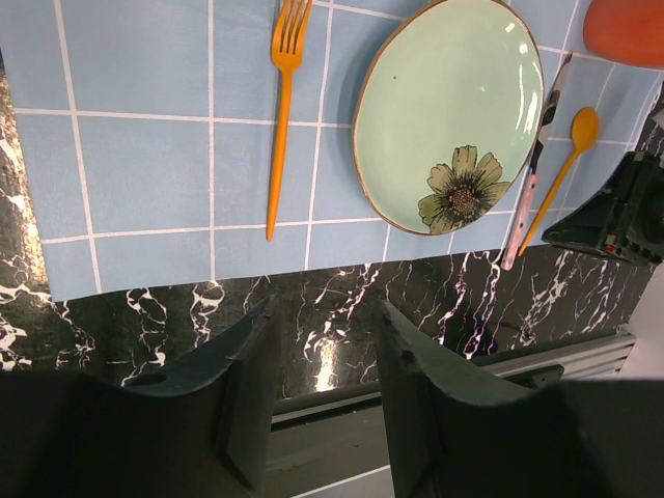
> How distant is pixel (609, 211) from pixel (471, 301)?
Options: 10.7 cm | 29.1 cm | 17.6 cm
17.6 cm
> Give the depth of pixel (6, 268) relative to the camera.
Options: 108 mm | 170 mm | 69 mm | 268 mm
268 mm
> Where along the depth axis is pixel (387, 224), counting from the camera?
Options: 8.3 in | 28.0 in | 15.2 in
15.2 in
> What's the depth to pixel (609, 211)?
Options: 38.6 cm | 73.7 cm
38.6 cm
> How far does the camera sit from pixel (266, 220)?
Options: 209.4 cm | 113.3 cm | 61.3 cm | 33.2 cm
33.2 cm
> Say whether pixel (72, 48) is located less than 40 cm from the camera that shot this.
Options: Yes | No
Yes
